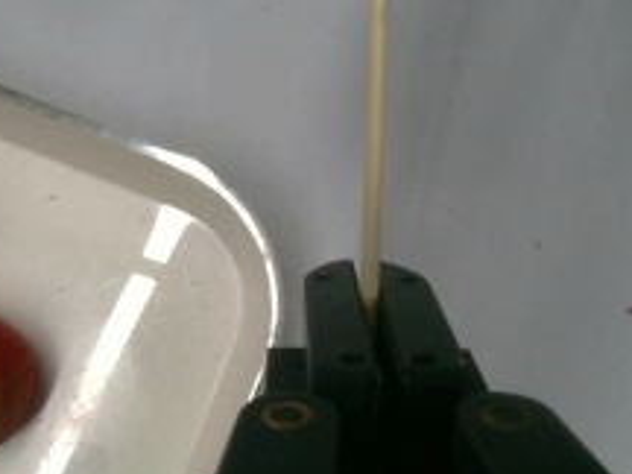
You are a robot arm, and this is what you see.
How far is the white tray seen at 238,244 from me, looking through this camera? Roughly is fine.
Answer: Around 130 mm.
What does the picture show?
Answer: A black gripper holds a thin pale stick over a light grey surface, beside a shiny white tray with a red object partly in view.
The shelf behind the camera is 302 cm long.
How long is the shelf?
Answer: The shelf is 302 cm long.
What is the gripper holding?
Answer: A thin, pale yellow stick
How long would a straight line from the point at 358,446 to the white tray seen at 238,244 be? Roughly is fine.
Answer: The distance is about 63 mm.
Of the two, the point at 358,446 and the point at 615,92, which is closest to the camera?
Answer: the point at 358,446
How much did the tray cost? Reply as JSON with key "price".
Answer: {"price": "can't tell from the photo"}
